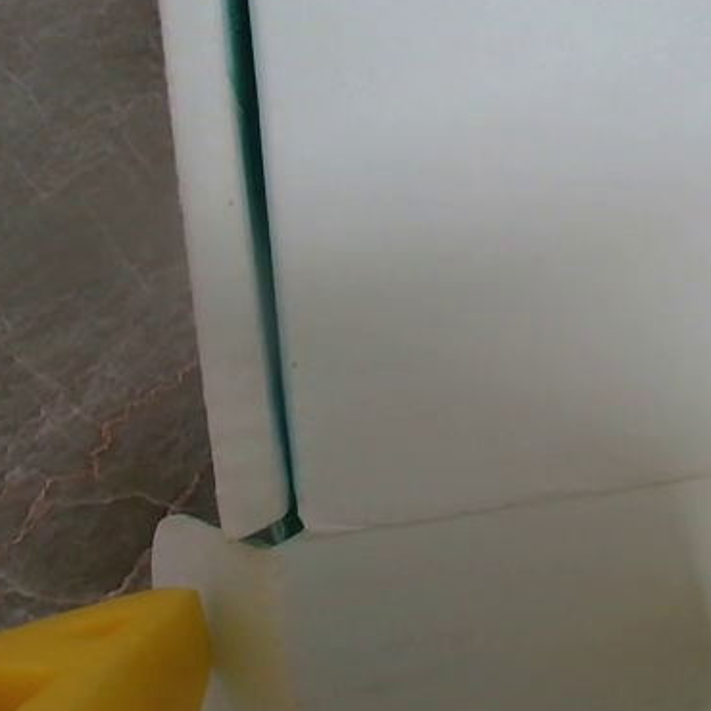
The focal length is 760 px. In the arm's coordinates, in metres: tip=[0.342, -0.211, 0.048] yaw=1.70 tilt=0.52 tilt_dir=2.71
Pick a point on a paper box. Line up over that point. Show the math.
Paper box: at (623, 189)
Spot straight below the gripper: (469, 625)
Gap right in the picture: about 0.017 m
Gap up in the picture: about 0.053 m
Picture right, in the arm's axes = (cos(yaw), sin(yaw)) = (cos(1.70), sin(1.70)) = (-0.129, 0.992)
Picture up, in the arm's axes = (-sin(yaw), cos(yaw)) = (-0.992, -0.129)
Move = gap right * picture right + gap up * picture up = 0.017 * (-0.129, 0.992) + 0.053 * (-0.992, -0.129) = (-0.055, 0.010) m
Goal = tip + move = (0.342, -0.211) + (-0.055, 0.010) = (0.287, -0.201) m
Length of the move = sqrt((-0.055)^2 + 0.010^2) = 0.056 m
Already lined up (within 0.02 m)? 0.056 >= 0.02, so no
